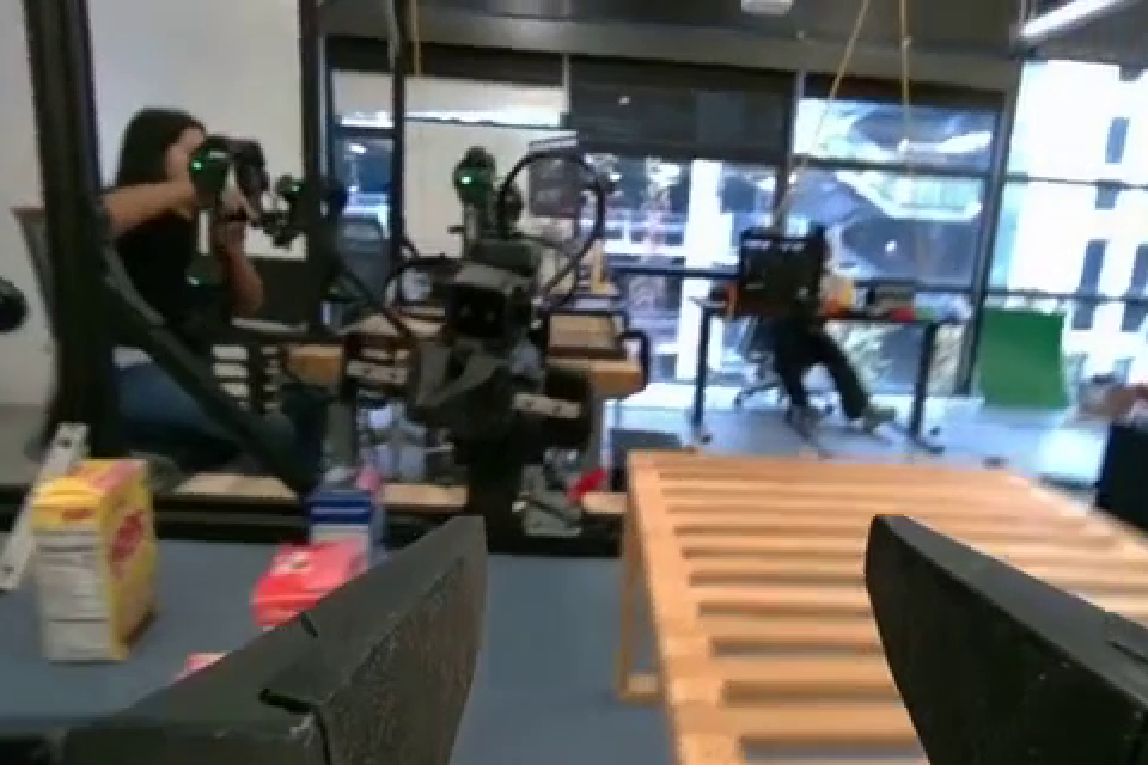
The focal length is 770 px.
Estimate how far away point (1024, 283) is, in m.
4.503
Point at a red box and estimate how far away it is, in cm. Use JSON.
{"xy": [309, 570], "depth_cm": 40.2}
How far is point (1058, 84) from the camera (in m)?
4.270
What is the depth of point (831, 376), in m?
4.398
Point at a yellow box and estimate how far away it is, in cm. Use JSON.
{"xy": [92, 505], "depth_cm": 48.9}
